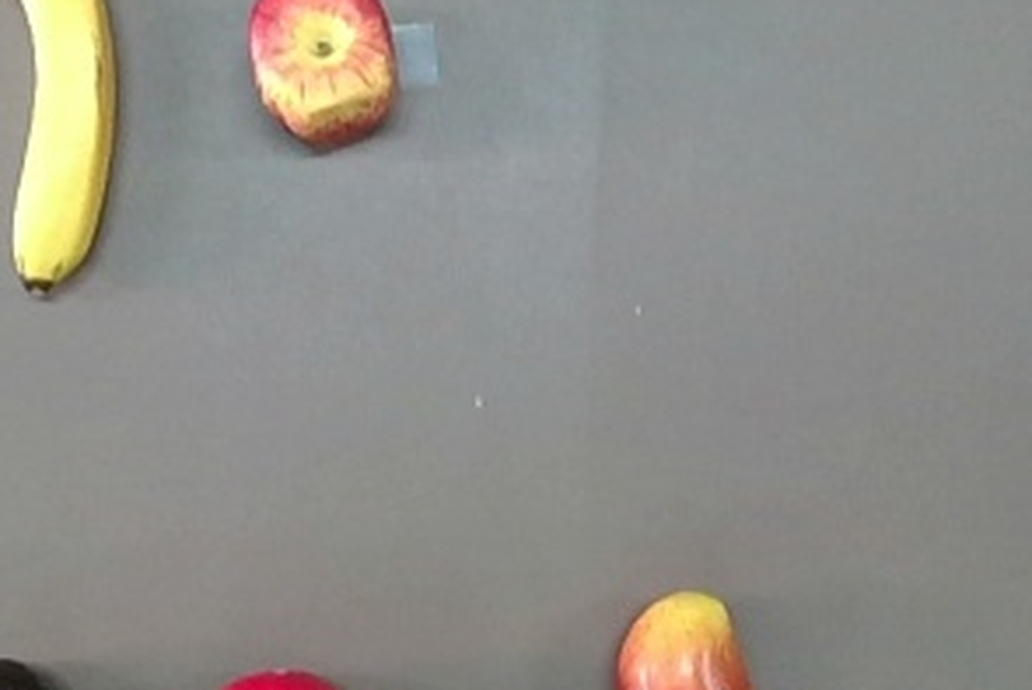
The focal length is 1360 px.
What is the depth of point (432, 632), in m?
0.674
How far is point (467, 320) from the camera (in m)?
0.660
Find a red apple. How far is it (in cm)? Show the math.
Position in the image: (323, 50)
Edge pixels: (257, 71), (395, 43)
Size in pixels = √((395 − 257)² + (71 − 43)²) = 141 px
Actual size ≈ 6.1 cm
Distance = focal length × actual size ÷ size in pixels = 1360 × 6.1 ÷ 141 = 58.8 cm
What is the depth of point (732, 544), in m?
0.674
